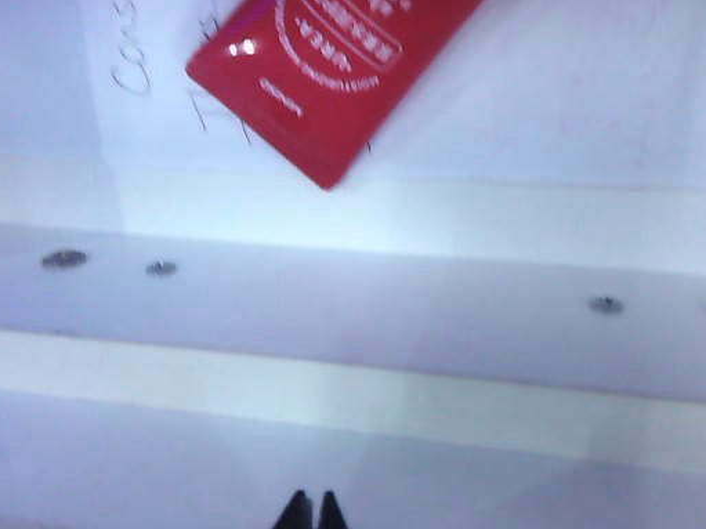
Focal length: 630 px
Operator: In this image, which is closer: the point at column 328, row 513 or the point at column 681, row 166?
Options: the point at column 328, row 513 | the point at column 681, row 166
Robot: the point at column 328, row 513
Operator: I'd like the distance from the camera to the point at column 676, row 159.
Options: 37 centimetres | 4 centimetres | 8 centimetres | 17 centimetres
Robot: 17 centimetres
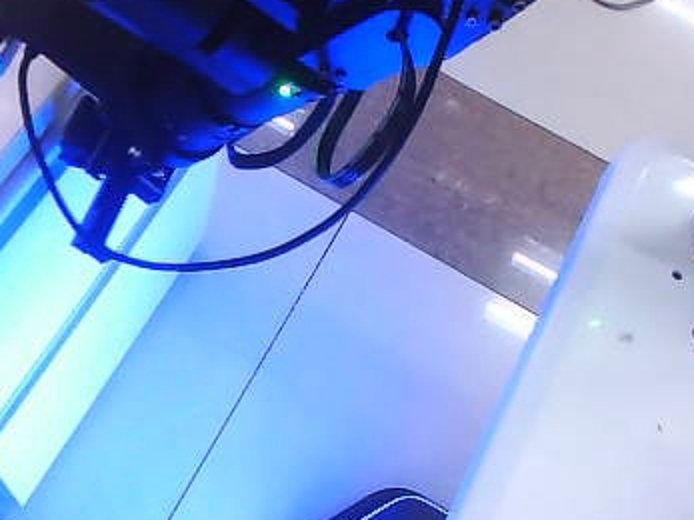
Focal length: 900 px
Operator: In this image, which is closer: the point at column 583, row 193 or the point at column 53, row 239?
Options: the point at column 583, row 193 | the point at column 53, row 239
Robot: the point at column 53, row 239
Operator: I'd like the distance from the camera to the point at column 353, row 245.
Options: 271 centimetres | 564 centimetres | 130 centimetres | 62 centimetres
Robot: 130 centimetres
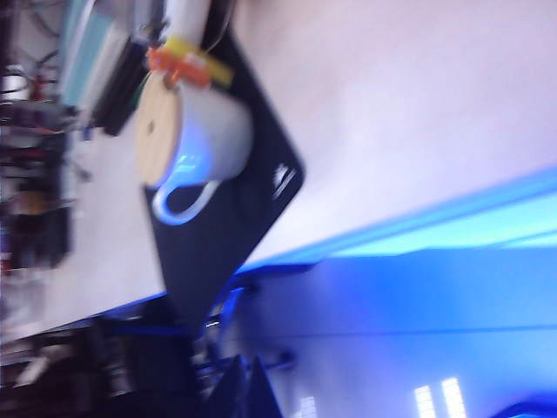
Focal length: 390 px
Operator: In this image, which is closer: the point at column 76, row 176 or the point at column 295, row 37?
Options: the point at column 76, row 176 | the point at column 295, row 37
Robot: the point at column 295, row 37
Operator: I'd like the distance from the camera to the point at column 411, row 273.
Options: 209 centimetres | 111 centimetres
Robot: 111 centimetres
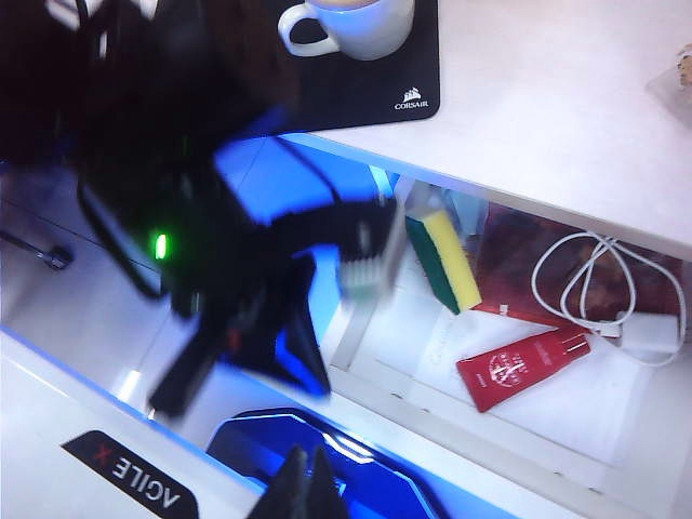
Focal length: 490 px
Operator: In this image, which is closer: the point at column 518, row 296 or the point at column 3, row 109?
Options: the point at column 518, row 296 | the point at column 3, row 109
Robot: the point at column 3, row 109
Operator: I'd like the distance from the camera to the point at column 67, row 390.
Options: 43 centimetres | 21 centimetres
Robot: 43 centimetres
